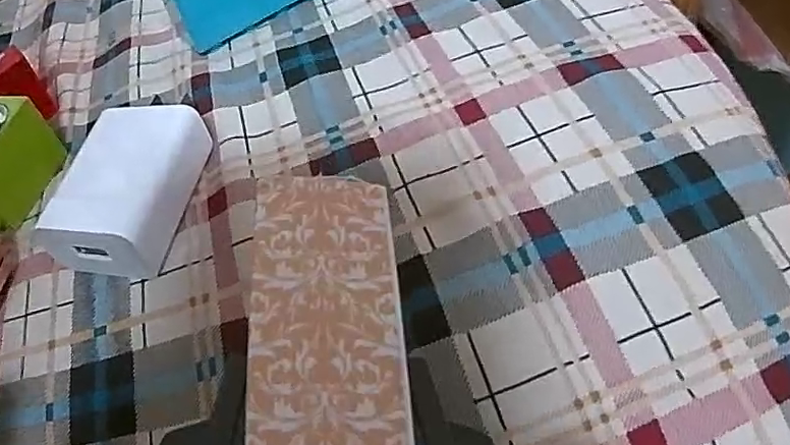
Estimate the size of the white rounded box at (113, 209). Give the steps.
Actual size ≈ 5.7 cm
Endpoints: (86, 272), (159, 105)
Size in pixels = √((159 - 86)² + (272 - 105)²) = 182 px
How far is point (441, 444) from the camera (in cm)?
8.8
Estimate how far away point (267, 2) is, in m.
0.238
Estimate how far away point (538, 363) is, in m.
0.127
